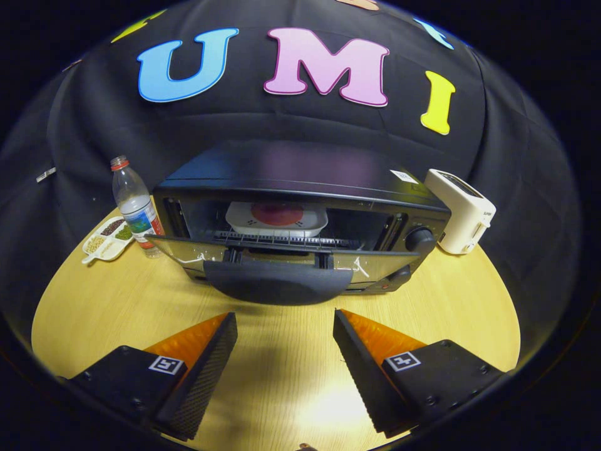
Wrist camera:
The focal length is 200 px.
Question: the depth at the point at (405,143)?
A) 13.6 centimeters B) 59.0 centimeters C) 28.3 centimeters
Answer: B

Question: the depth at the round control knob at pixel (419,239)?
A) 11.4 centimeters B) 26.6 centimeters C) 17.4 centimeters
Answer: C

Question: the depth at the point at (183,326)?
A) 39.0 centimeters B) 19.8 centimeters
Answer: B

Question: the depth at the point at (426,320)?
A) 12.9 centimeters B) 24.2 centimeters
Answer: B

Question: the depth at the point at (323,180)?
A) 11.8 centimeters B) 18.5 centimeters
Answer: B

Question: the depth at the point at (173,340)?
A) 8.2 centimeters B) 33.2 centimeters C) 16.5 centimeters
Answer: A

